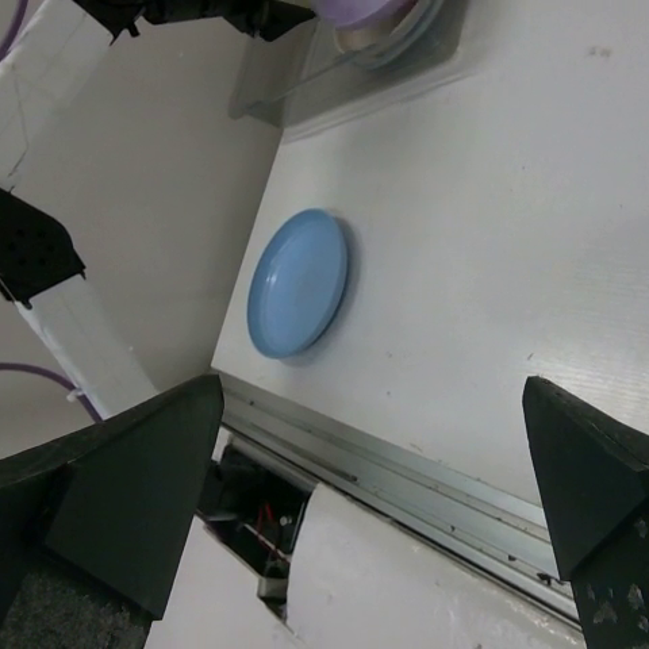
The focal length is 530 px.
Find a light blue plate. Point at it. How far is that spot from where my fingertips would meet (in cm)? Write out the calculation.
Where the fingertips would meet: at (369, 389), depth ≈ 14.9 cm
Light blue plate: at (299, 280), depth ≈ 69.4 cm
Ahead = object depth - fingertip depth = 69.4 - 14.9 = 54.5 cm
Right of the fingertips ≈ -11.3 cm
Down from the fingertips ≈ -7.2 cm
Straight-line distance = √(ahead² + right² + down²) = √(54.5² + (-11.3)² + (-7.2)²) = 56.1 cm
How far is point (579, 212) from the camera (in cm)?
43.0
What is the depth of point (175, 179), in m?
0.813
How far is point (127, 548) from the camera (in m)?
0.098
